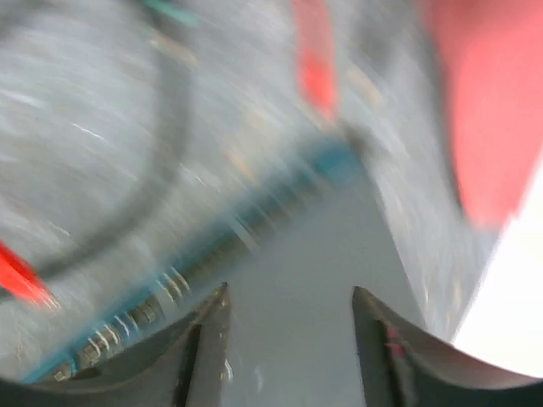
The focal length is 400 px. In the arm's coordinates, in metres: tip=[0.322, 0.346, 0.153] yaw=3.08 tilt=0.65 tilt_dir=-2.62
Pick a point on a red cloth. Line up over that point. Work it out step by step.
Red cloth: pixel (515, 50)
Where the gripper would land: (173, 178)
Offset right in the picture ≈ 0.285 m
Offset up in the picture ≈ 0.064 m
Picture right, in the arm's axes = (cos(yaw), sin(yaw)) = (cos(3.08), sin(3.08)) = (-0.998, 0.062)
Picture up, in the arm's axes = (-sin(yaw), cos(yaw)) = (-0.062, -0.998)
Move = offset right × picture right + offset up × picture up = 0.285 × (-0.998, 0.062) + 0.064 × (-0.062, -0.998) = (-0.288, -0.046) m
Target = tip + move = (0.322, 0.346) + (-0.288, -0.046) = (0.034, 0.300) m
Distance to move = √((-0.288)² + (-0.046)²) = 0.292 m
Lined up before moving (within 0.02 m)? 0.292 ≥ 0.02, so no
